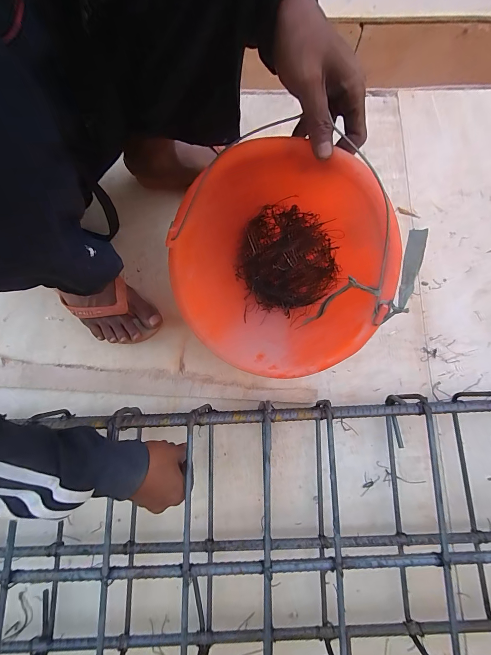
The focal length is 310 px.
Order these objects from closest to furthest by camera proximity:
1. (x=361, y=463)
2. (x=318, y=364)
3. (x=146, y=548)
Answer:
1. (x=318, y=364)
2. (x=146, y=548)
3. (x=361, y=463)

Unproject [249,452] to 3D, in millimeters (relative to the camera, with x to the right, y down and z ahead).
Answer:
(5, 185, 451)

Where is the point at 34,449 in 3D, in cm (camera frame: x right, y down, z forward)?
(-17.5, 10.1, 25.3)

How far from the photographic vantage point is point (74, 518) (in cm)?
43.3

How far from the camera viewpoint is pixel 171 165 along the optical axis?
468 mm

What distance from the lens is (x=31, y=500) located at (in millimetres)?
250

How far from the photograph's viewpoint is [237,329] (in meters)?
0.42

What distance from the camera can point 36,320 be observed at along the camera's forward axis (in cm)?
48.6

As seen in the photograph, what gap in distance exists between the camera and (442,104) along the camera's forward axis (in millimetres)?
566

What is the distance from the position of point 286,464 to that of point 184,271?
313 mm

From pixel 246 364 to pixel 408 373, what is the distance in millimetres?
280

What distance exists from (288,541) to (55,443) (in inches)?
12.43

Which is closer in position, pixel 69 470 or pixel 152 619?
pixel 69 470

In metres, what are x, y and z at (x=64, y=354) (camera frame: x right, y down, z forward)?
(-0.283, 0.043, 0.478)

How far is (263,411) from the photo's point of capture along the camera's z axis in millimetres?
359

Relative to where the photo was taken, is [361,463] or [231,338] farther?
[361,463]

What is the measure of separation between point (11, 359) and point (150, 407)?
0.22 metres

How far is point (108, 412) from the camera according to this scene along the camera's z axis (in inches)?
18.18

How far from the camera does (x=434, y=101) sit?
1.850 ft

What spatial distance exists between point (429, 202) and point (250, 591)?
0.68 m

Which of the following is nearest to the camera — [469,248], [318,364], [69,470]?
[69,470]

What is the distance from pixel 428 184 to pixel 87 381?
667mm
